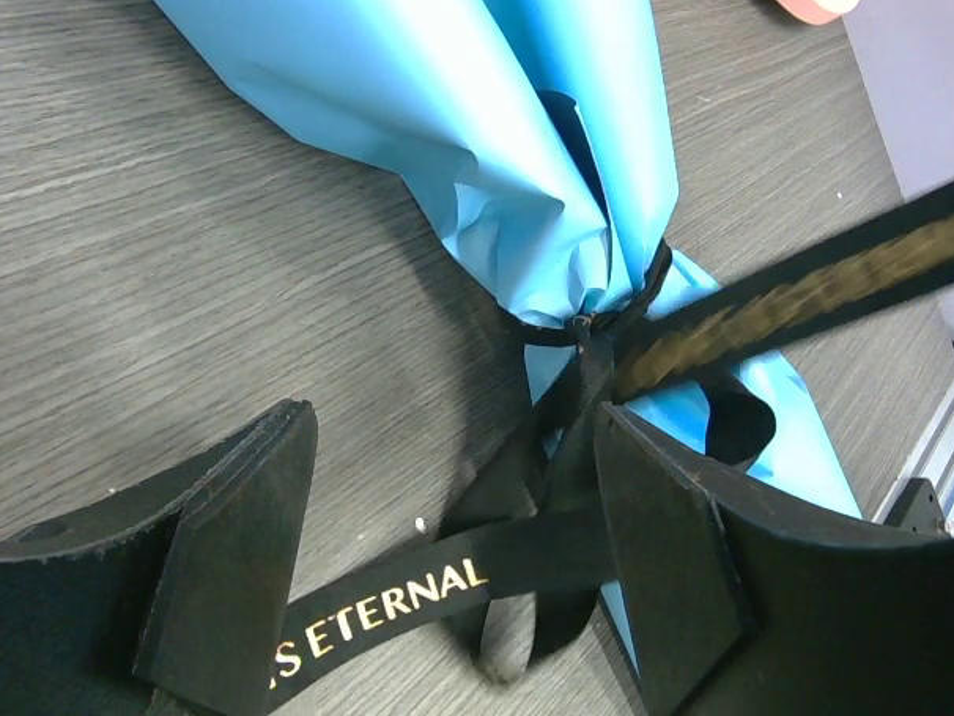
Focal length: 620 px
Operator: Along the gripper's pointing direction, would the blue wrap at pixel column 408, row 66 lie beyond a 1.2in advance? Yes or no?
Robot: Yes.
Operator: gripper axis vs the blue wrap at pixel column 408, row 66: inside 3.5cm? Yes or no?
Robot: No.
